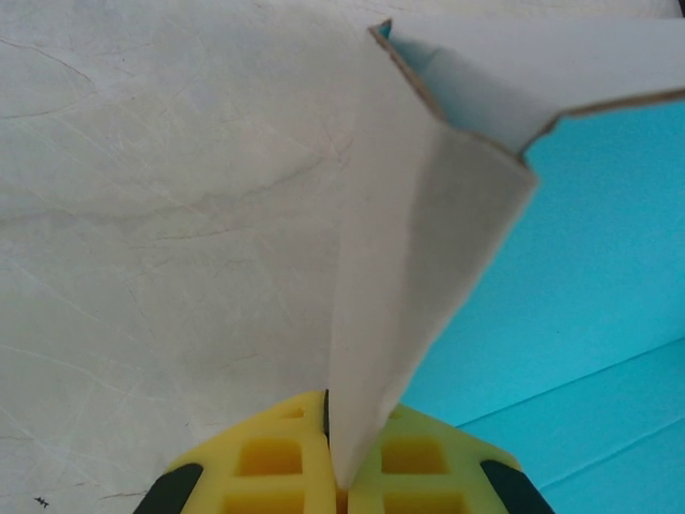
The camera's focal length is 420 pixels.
### Report the depth value at point (232, 185). Use mm. No need to be exact. Just the number.
195

### What's the distance from my viewpoint to point (76, 439), in mm? No need to be exact. Just the number.
149

### Please estimate how far point (186, 363) lies from point (242, 315). Use mm. No need to be exact. Just the number.
29

### Let me check the distance from point (121, 278) to point (571, 464). Use mm. No need to be exact. Just the number.
182

### From this vantage point, how far off is point (186, 363), in mm? No need to be exact. Just the number.
168

